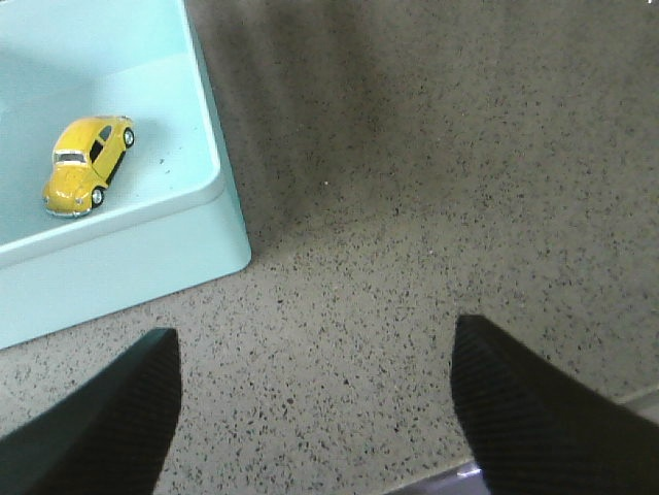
### Not the pixel distance, the real one: how far is the beetle near [89, 166] from point [231, 234] in mm? Tell me briefly.
~172 millimeters

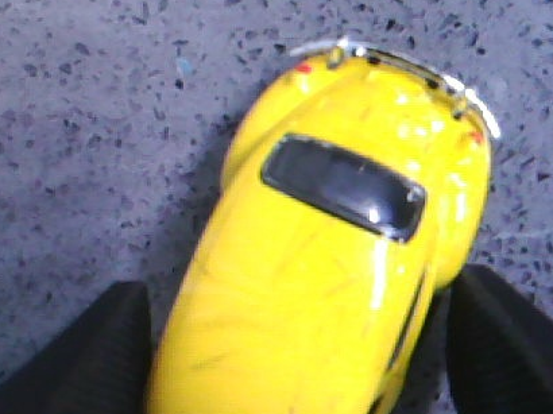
### Not the pixel distance, the real one: how far is the yellow beetle near [316, 298] from point [525, 371] in mm? Tell me briefly.
~31 millimeters

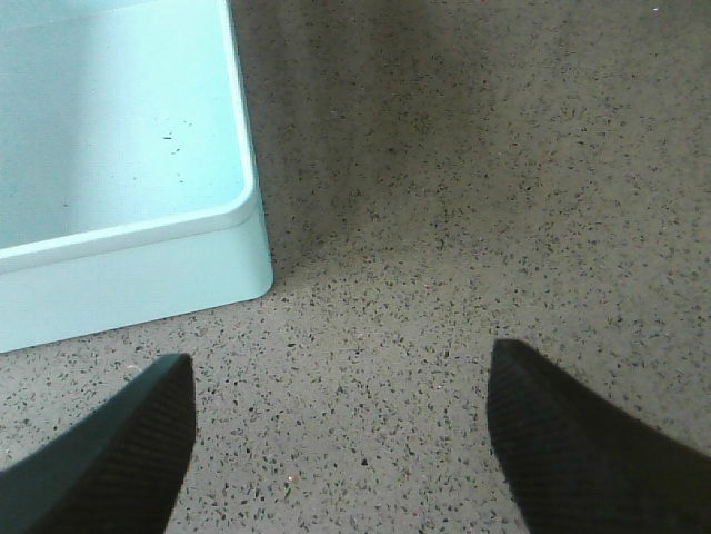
### Not the pixel distance, the real one: how far is point [364, 106] from point [89, 384] in mm? Tell me briefly.
~252 millimeters

